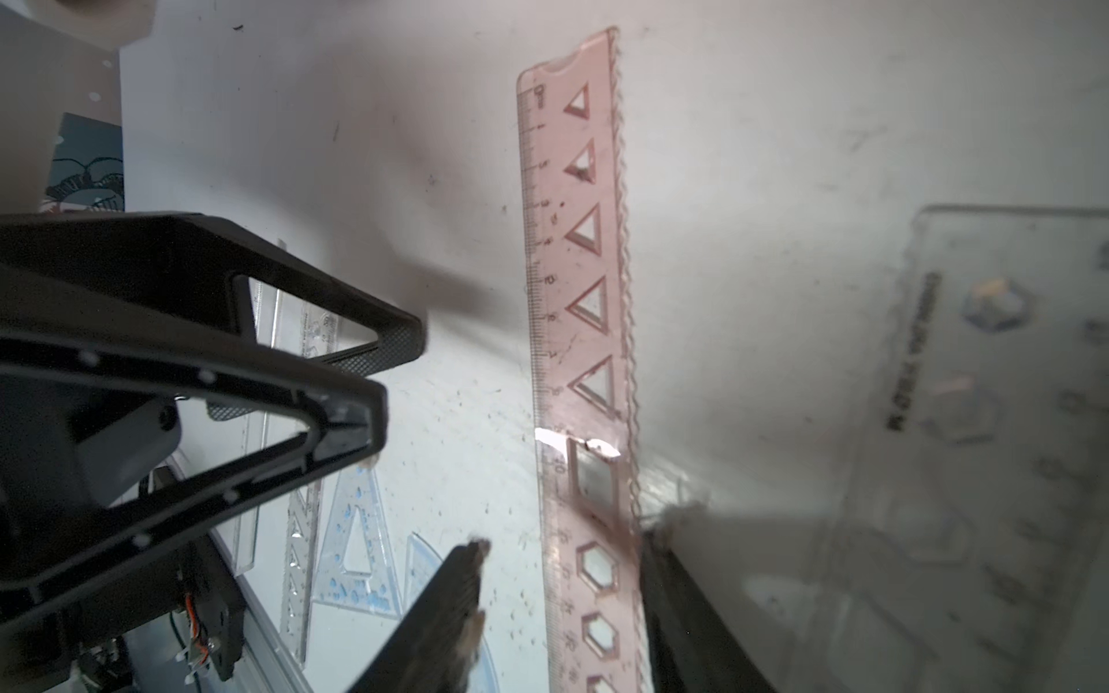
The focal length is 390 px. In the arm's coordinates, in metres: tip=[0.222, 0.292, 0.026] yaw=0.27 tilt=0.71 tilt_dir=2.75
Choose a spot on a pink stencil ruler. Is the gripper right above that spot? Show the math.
Pink stencil ruler: pixel (583, 383)
Where the gripper would land: (592, 533)
Gap right in the picture ≈ -0.002 m
Gap up in the picture ≈ 0.040 m
Picture right, in the arm's axes = (cos(yaw), sin(yaw)) = (cos(0.27), sin(0.27)) = (0.964, 0.267)
Picture up, in the arm's axes = (-sin(yaw), cos(yaw)) = (-0.267, 0.964)
Move = gap right × picture right + gap up × picture up = -0.002 × (0.964, 0.267) + 0.040 × (-0.267, 0.964) = (-0.013, 0.038) m
New position = tip + move = (0.222, 0.292) + (-0.013, 0.038) = (0.209, 0.330) m
Distance to move = √((-0.013)² + 0.038²) = 0.040 m
Lined up (within 0.02 m)? 0.040 ≥ 0.02, so no
